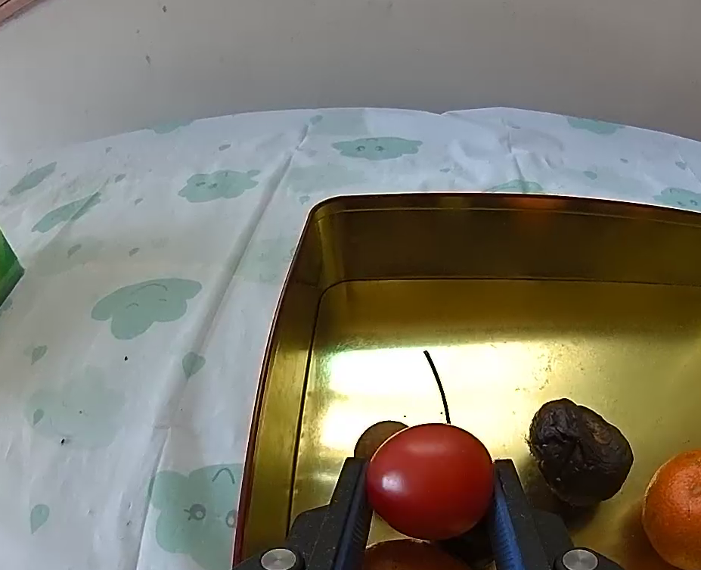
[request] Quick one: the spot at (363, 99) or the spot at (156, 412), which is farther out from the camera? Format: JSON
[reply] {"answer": "spot at (363, 99)"}
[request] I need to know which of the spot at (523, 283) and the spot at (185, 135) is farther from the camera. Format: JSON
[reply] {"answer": "spot at (185, 135)"}
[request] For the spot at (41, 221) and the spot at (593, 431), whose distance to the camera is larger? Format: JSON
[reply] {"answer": "spot at (41, 221)"}
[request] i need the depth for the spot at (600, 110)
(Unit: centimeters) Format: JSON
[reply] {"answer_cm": 48.3}
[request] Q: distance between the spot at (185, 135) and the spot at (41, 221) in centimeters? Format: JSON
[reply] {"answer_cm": 15.9}
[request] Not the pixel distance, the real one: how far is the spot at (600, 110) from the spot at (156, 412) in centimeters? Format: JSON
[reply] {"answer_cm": 55.6}
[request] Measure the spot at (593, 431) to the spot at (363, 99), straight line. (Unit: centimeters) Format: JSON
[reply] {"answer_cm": 49.9}
